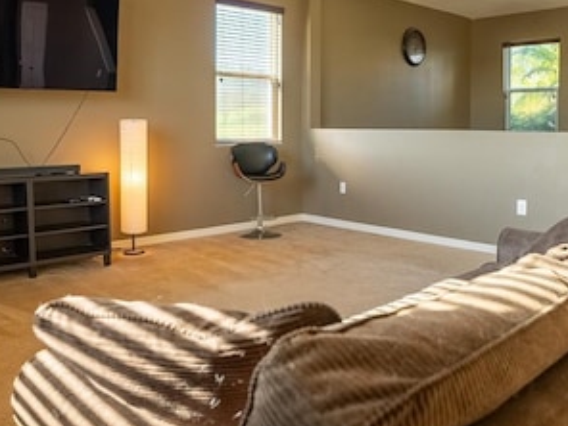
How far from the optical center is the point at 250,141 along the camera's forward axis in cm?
576

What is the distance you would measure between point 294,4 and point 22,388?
17.4 feet

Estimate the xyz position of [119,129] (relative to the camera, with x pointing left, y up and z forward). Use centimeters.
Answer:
(130, 68, 463)

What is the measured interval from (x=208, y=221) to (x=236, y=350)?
15.5 ft

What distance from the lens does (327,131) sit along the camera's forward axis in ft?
19.5

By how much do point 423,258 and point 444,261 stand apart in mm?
192

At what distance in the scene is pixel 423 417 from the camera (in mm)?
618

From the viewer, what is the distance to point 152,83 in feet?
16.2

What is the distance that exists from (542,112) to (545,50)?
826 millimetres

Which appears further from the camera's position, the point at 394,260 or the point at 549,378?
the point at 394,260

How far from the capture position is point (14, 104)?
4272 mm

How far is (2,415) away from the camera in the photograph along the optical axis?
2.24 m

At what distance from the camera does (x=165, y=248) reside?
195 inches

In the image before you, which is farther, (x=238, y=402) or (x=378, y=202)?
(x=378, y=202)

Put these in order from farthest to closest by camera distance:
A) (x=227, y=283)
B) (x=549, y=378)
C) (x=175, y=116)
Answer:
1. (x=175, y=116)
2. (x=227, y=283)
3. (x=549, y=378)

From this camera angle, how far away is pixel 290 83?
5.94 meters

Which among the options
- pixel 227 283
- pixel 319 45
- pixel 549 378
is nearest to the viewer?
pixel 549 378

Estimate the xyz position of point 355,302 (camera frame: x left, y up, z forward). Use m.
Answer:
(-0.44, -0.52, 3.48)

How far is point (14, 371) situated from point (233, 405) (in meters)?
2.10

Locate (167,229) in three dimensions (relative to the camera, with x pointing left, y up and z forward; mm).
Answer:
(1015, -124, 5205)

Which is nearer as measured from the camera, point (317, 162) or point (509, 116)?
point (317, 162)

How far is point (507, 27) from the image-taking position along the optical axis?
7.74m

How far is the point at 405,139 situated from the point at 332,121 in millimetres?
1277
